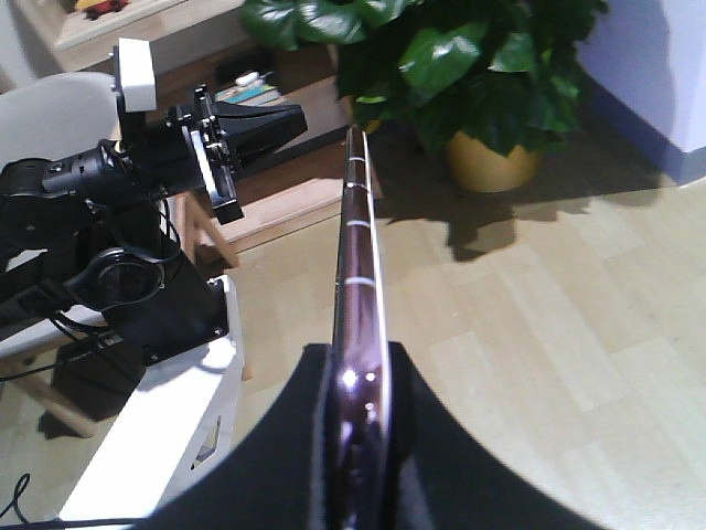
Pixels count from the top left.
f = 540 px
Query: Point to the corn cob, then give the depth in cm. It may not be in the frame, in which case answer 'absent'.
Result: absent
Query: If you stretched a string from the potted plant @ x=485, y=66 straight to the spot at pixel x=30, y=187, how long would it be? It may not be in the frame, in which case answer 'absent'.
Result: Estimated: 91 cm.
